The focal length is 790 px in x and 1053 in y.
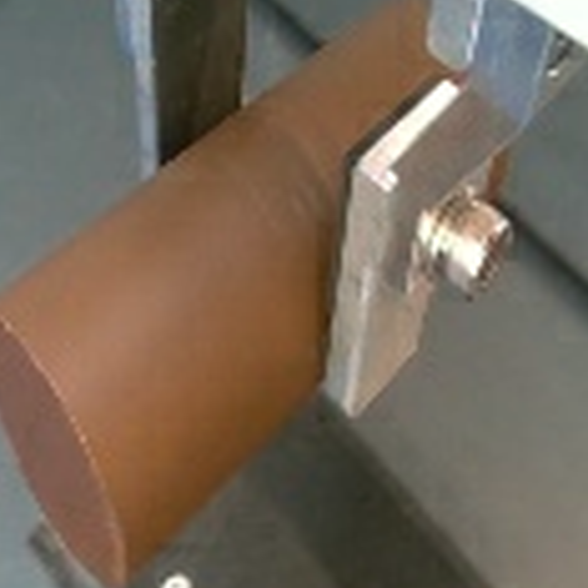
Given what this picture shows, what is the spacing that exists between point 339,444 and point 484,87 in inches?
7.22

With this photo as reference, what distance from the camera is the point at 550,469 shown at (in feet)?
1.049

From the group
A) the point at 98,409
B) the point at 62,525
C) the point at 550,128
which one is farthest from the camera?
the point at 550,128

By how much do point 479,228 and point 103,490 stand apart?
0.063 m

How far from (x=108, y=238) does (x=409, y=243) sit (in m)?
0.048

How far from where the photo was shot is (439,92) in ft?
0.408

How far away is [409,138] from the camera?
12.1 centimetres

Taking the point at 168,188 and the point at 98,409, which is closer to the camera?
the point at 98,409

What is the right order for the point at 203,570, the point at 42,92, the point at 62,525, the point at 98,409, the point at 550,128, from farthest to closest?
the point at 42,92 > the point at 550,128 > the point at 203,570 > the point at 62,525 > the point at 98,409

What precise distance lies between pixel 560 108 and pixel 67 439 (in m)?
0.284

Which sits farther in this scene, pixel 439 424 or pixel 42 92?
pixel 42 92

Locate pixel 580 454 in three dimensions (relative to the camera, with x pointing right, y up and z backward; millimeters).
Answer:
(114, -49, -322)

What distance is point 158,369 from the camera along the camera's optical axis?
121 millimetres

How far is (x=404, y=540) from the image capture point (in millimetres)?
275

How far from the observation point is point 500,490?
31.6 cm

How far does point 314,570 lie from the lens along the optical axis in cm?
29.5

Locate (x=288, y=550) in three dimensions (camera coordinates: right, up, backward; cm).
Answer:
(-0.2, -7.4, -29.9)

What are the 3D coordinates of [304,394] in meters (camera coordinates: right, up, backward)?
(0.002, -0.014, -0.146)

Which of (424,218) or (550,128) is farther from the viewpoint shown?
(550,128)

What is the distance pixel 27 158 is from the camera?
0.390 meters

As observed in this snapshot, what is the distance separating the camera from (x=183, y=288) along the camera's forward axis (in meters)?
0.127

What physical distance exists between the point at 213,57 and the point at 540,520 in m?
0.215

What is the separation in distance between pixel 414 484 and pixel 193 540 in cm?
9.0
